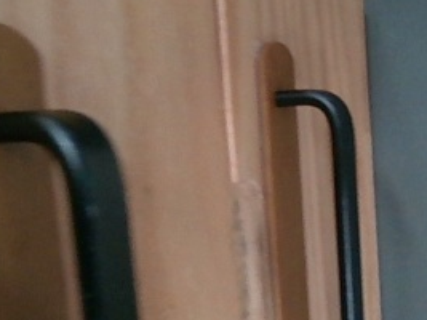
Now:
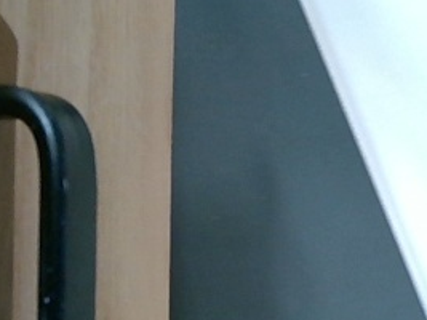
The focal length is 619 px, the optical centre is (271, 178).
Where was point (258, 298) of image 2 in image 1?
out of view
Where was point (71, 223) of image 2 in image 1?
moved
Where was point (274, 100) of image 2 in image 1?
out of view
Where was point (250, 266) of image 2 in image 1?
out of view
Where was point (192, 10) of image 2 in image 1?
out of view
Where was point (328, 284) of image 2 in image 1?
out of view
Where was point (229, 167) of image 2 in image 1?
out of view
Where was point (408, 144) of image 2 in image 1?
out of view
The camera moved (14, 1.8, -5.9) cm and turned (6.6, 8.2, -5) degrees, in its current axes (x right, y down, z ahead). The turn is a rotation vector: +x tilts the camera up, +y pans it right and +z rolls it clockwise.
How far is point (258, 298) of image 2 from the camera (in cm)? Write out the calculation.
Match in image 1: out of view, so can't triangulate
Estimated depth ~ 40.1 cm
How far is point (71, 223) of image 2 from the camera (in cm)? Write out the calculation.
Match in image 1: it moved, so can't triangulate
Estimated depth ~ 13.2 cm
